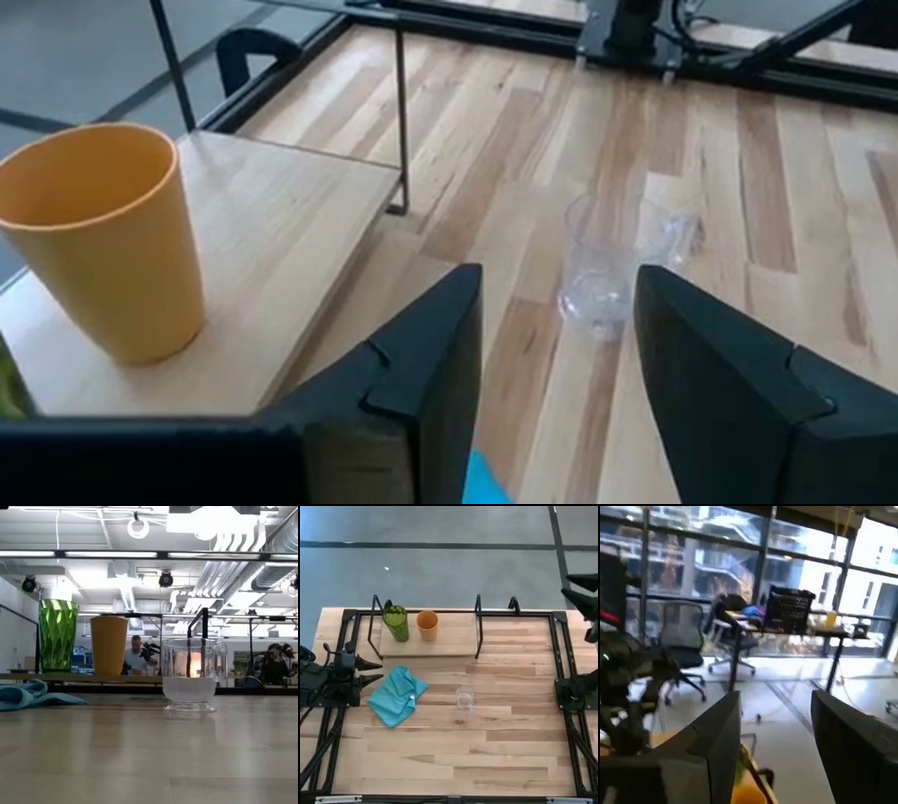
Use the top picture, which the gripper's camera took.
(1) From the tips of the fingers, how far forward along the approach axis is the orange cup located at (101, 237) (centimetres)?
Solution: 16.5
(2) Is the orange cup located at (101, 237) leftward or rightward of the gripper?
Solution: left
